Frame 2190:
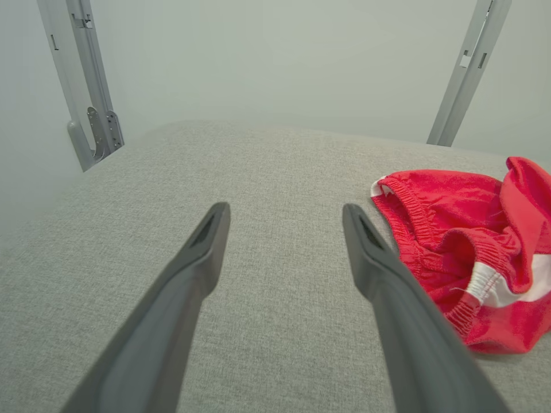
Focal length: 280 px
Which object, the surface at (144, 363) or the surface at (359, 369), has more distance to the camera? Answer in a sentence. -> The more distant is the surface at (359, 369).
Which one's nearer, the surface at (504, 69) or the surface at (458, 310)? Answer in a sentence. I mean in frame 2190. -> It looks like the surface at (458, 310) is nearer.
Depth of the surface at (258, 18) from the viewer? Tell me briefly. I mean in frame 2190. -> Looks like 26 in.
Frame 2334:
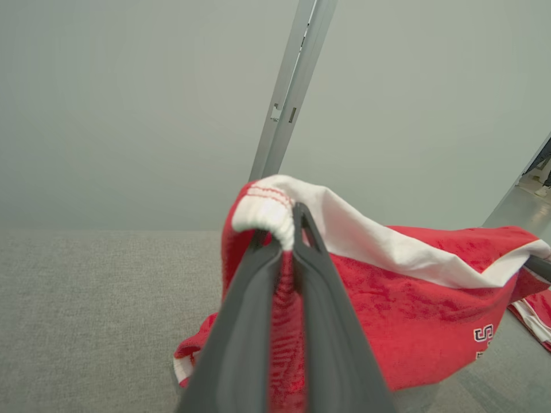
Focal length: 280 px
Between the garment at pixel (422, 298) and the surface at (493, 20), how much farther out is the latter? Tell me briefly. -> Approximately 18 in.
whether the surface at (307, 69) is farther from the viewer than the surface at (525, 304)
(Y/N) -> Y.
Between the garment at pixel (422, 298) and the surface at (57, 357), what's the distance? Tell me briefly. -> Roughly 10 in in a straight line.
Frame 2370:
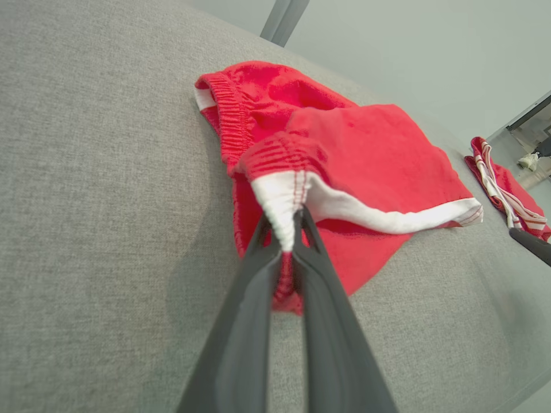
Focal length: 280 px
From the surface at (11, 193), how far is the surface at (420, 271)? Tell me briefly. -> About 11 in apart.
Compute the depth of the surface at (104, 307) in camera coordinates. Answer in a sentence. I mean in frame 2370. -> I'd say 5 in.
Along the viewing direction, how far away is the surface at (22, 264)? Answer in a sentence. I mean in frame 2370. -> That's 4 in.
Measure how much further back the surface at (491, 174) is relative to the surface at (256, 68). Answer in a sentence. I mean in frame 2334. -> Depth difference is 19 in.
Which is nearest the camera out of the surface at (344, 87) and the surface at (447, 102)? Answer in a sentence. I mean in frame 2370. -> The surface at (344, 87) is closer to the camera.
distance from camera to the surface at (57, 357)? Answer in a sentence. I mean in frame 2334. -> I'd say 8 in.
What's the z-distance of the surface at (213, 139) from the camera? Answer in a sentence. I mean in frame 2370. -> It's 8 in away.
